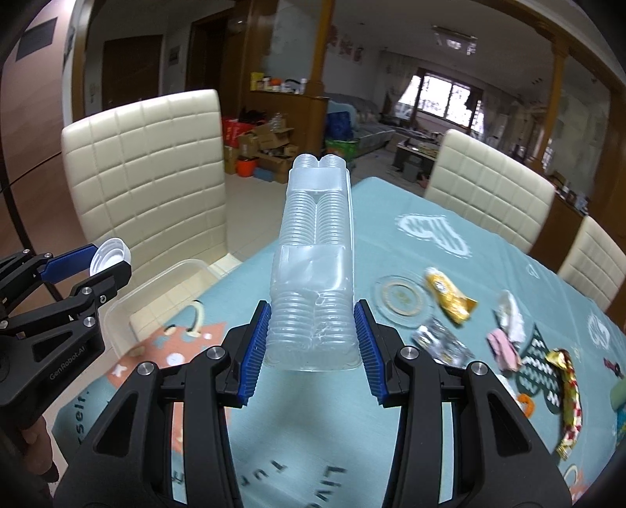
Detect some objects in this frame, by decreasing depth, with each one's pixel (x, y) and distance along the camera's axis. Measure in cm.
1. orange bucket: [245, 168]; 221.8 cm
2. cardboard box: [231, 154]; 218.3 cm
3. cardboard box: [290, 150]; 214.2 cm
4. cardboard box: [276, 164]; 213.9 cm
5. cardboard box: [248, 143]; 209.0 cm
6. cardboard box: [232, 129]; 206.0 cm
7. cardboard box: [268, 139]; 204.4 cm
8. cream leather chair: [470, 179]; 55.2 cm
9. cream leather chair: [148, 174]; 41.7 cm
10. clear plastic container: [129, 320]; 39.1 cm
11. yellow snack wrapper: [459, 307]; 26.2 cm
12. clear plastic container: [312, 326]; 10.4 cm

